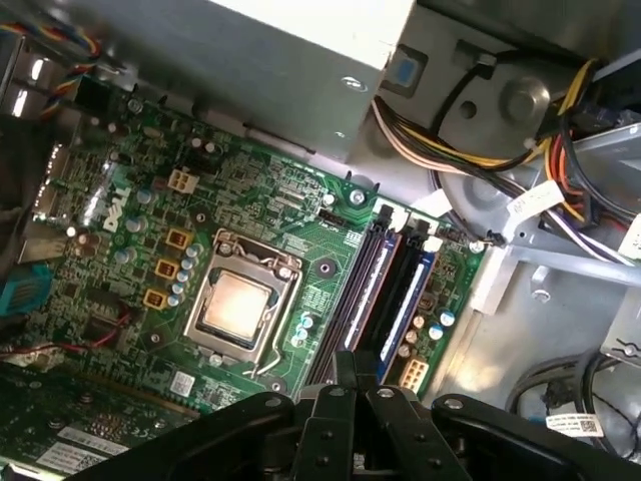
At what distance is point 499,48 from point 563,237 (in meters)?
0.11

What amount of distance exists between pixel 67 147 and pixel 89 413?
0.14 meters

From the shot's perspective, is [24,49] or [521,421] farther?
[24,49]

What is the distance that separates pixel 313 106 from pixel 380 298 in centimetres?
11.0

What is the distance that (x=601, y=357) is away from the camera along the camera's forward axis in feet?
0.70

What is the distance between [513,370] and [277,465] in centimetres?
19.5

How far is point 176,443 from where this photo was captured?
0.09 m

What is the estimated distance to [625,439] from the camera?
0.24 metres

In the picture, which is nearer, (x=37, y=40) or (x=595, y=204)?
(x=37, y=40)

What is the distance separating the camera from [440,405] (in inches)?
4.23

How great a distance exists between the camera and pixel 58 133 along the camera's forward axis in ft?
0.60

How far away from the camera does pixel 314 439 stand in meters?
0.09

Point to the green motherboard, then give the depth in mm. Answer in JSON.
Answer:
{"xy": [131, 230], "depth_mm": 215}

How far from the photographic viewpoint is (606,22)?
173 mm

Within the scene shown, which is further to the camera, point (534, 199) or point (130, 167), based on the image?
point (130, 167)

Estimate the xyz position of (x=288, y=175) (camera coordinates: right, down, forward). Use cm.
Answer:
(-1.8, -3.8, 22.0)

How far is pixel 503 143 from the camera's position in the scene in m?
0.23

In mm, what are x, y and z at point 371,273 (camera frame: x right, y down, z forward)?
(27, 15, 216)
